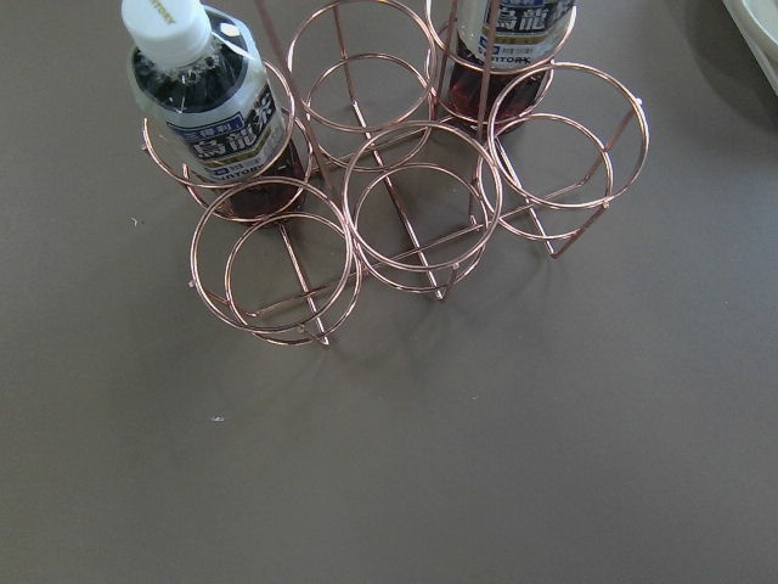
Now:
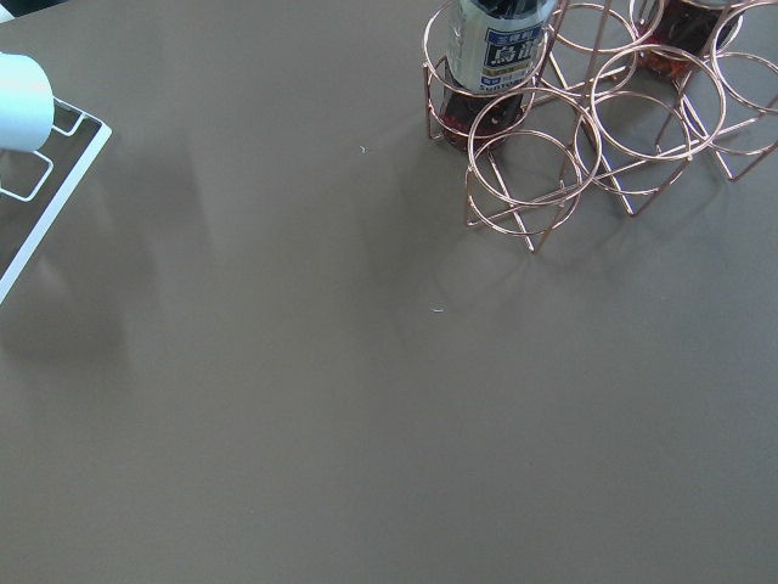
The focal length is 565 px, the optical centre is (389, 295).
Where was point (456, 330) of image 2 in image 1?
[238, 443]
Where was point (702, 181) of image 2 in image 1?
[522, 257]
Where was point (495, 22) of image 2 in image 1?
[171, 116]
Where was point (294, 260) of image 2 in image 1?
[51, 362]
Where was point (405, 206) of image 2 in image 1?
[183, 292]
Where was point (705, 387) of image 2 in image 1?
[519, 504]
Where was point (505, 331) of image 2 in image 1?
[294, 443]
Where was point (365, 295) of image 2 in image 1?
[133, 403]
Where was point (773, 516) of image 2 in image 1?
out of view
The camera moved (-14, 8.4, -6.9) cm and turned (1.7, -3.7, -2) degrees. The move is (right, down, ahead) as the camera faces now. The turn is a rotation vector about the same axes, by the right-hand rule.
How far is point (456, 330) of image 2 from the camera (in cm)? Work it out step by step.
Same point in image 1: (238, 443)
Lens distortion: small
Without the rotation = (238, 443) rotated by (-1.7, 3.7, 2) degrees = (270, 454)
Disparity in x = 270 − 456 = -186 px
Pixels from centre = 270 − 389 = -119 px
Depth = (focal length × move right − pixels from centre × move ahead) / disparity = (565 × (-14) − (-119) × (-6.9)) / (-186) = (-7910 − 821.1) / (-186) = -8731.1 / (-186) = 46.9 cm
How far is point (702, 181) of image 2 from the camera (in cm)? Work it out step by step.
Same point in image 1: (522, 257)
Lens distortion: small
Without the rotation = (522, 257) rotated by (-1.7, 3.7, 2) degrees = (562, 279)
Disparity in x = 562 − 702 = -140 px
Pixels from centre = 562 − 389 = 173 px
Depth = (focal length × move right − pixels from centre × move ahead) / disparity = (565 × (-14) − 173 × (-6.9)) / (-140) = (-7910 − (-1193.7)) / (-140) = -6716.3 / (-140) = 48.0 cm
